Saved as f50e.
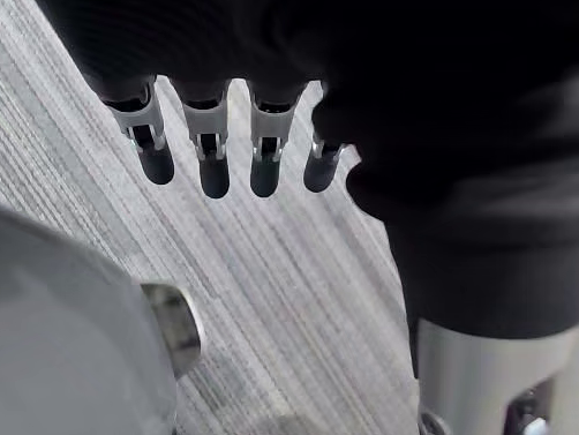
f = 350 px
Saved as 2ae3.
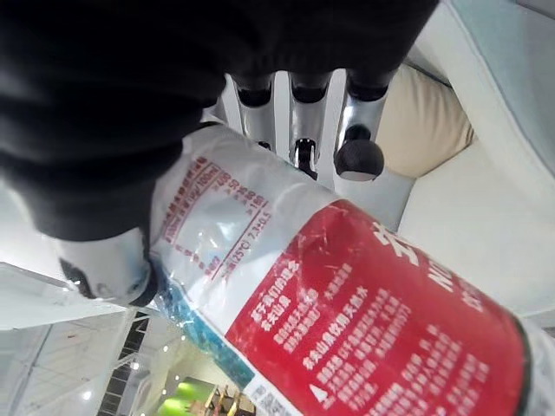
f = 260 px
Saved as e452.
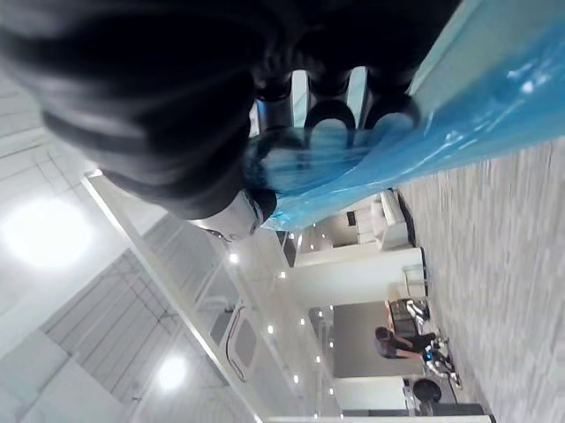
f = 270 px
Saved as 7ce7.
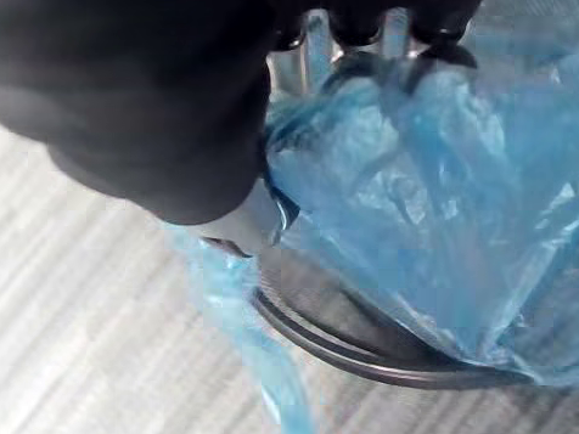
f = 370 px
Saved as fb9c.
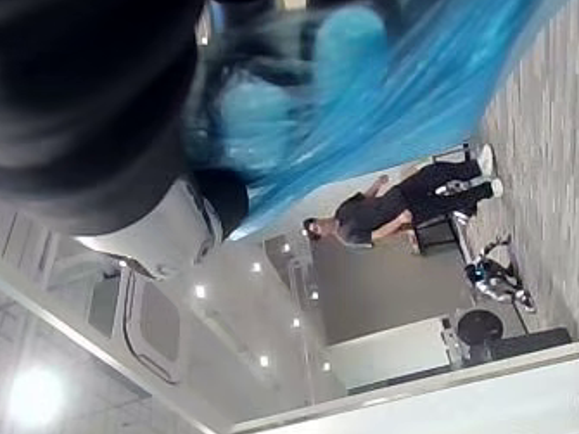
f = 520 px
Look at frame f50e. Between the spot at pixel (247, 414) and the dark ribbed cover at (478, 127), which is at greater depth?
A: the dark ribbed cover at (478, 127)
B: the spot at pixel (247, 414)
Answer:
B
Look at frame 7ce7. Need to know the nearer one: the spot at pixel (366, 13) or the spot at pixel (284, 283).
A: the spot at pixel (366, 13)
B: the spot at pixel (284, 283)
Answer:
A
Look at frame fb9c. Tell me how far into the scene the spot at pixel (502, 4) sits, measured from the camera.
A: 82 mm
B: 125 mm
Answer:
A
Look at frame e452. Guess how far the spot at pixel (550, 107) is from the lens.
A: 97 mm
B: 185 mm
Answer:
A
